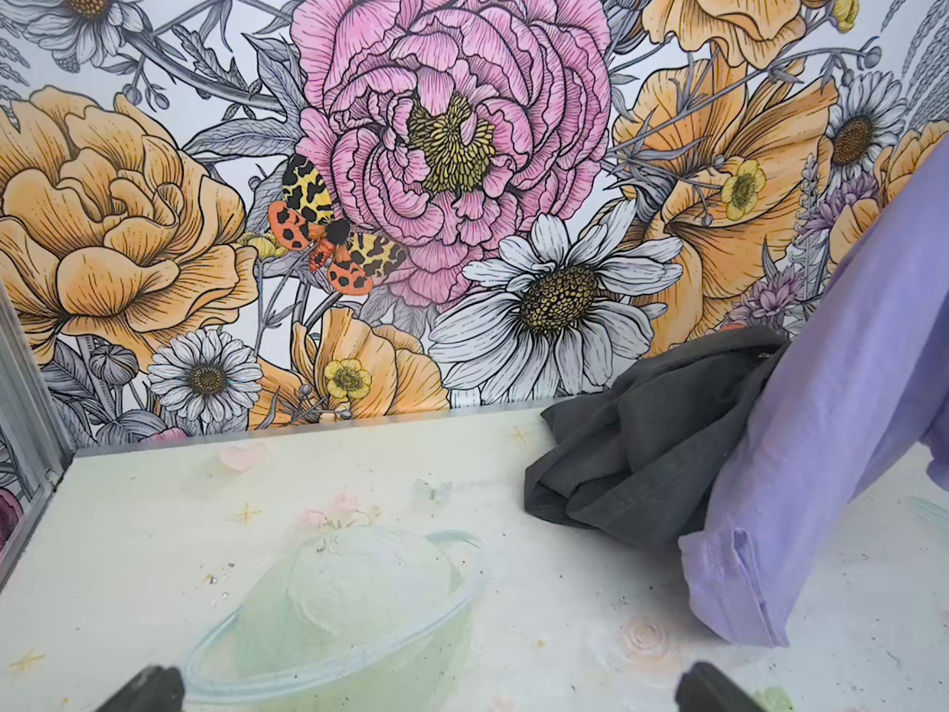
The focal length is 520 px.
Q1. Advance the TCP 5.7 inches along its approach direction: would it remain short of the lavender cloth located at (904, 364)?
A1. yep

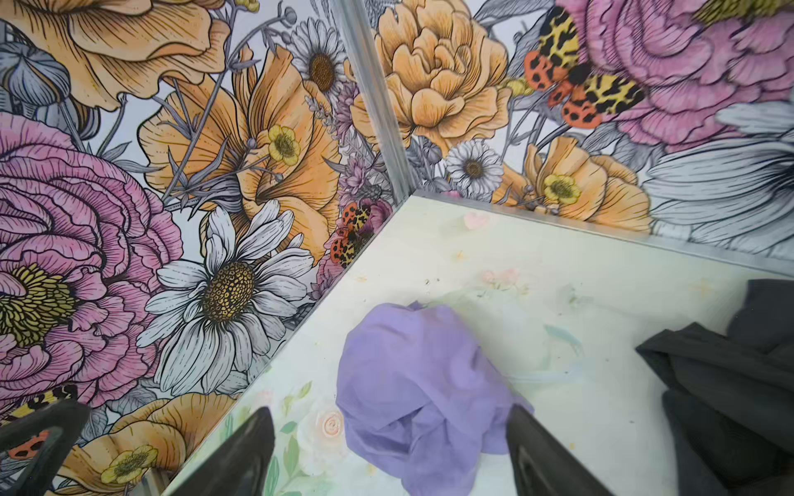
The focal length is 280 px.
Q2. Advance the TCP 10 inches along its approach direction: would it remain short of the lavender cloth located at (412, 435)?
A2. nope

